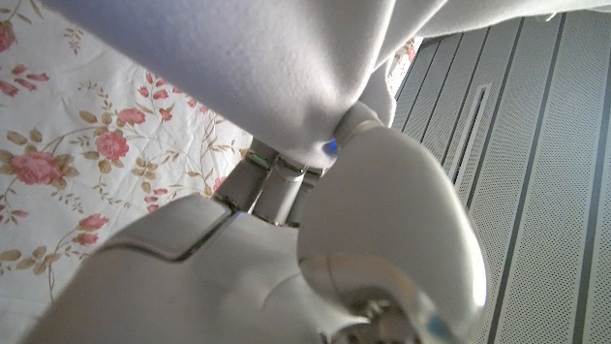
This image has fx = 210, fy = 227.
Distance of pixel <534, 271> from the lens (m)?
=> 0.822
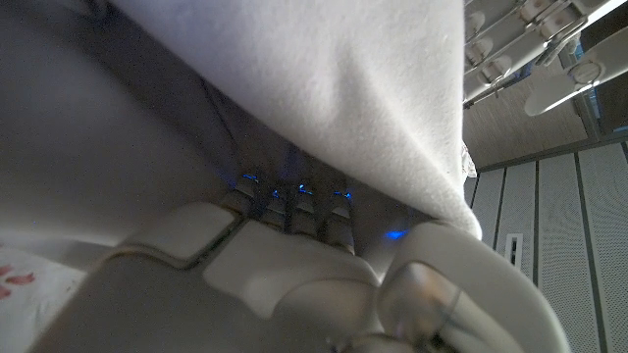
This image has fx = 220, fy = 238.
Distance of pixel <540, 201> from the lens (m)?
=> 1.505
